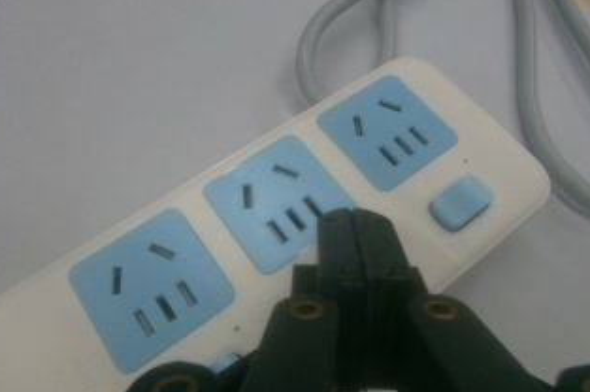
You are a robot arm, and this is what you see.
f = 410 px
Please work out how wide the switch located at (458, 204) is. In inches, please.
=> 0.4 inches.
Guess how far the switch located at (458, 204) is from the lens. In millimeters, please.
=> 120 millimeters.
